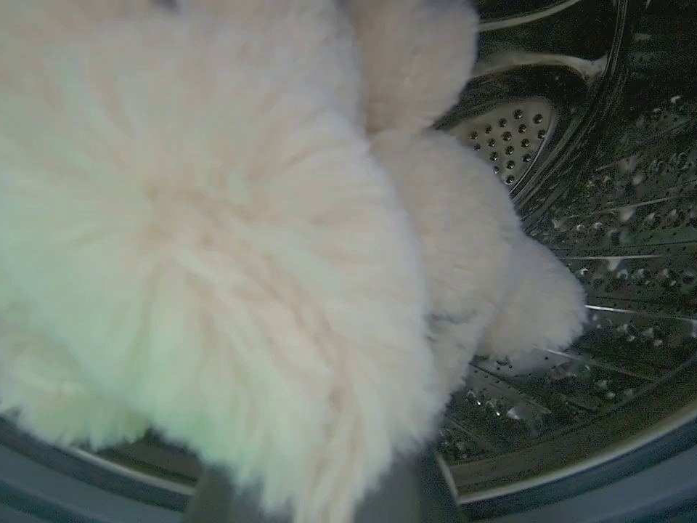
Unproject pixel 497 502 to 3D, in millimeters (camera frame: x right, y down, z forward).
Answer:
(63, 102, 152)

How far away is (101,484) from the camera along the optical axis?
0.473 ft

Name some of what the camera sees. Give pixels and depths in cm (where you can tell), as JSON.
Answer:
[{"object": "grey gasket", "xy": [668, 465], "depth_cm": 12.3}, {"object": "shiny perforated drum", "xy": [668, 219]}, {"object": "fluffy cream plush toy", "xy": [160, 240]}]

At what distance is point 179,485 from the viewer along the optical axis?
16.0cm

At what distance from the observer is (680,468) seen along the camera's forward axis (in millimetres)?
120

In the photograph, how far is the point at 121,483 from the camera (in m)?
0.15

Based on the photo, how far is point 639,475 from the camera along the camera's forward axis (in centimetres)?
12.7

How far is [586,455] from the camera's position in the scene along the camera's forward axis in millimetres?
141

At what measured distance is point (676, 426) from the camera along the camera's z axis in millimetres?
125

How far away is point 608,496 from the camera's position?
13.0 cm

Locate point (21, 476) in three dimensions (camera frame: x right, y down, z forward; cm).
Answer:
(-12.5, 8.2, 12.4)
